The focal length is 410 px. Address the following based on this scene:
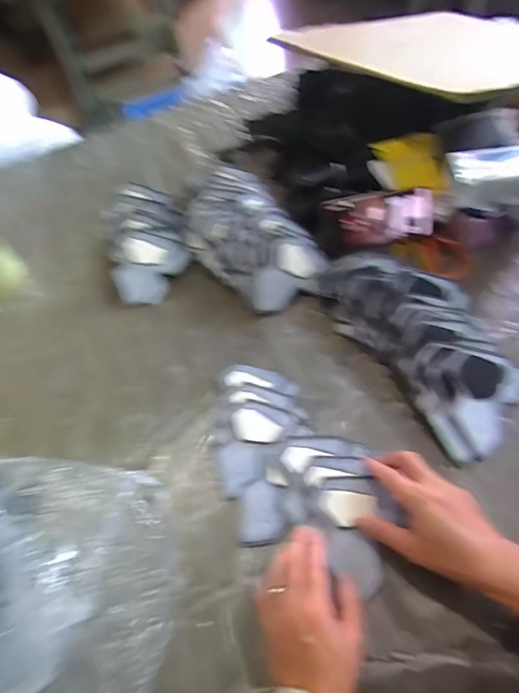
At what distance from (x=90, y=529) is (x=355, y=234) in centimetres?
53.6

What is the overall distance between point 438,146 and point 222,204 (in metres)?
0.342

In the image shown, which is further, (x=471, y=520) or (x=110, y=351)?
(x=110, y=351)

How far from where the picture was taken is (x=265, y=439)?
19.81 inches

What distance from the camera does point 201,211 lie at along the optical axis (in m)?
0.656

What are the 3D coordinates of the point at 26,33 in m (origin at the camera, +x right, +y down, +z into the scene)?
(-1.226, -1.651, 2.148)

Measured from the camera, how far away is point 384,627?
384 millimetres

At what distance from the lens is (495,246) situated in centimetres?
62.9

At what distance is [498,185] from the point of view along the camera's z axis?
597 millimetres

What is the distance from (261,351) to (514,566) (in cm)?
36.9

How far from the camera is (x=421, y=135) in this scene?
0.634 metres

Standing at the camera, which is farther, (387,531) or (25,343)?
(25,343)

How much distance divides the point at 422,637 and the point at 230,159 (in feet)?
2.854

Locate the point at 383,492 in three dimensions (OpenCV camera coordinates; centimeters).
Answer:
(13.3, 15.6, 43.6)

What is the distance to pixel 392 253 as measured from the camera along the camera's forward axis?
61.2cm

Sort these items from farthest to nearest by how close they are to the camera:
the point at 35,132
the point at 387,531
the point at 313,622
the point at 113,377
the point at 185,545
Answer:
the point at 35,132
the point at 113,377
the point at 185,545
the point at 387,531
the point at 313,622

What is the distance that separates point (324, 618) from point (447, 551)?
0.124 metres

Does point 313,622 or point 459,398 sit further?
point 459,398

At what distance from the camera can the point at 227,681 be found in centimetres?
37.9

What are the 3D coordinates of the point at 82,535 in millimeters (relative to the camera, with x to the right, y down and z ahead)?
(-195, 208, 449)

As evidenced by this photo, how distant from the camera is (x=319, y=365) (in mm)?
563

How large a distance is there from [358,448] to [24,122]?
1132 millimetres

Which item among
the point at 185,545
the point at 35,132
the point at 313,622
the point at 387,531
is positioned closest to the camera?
the point at 313,622
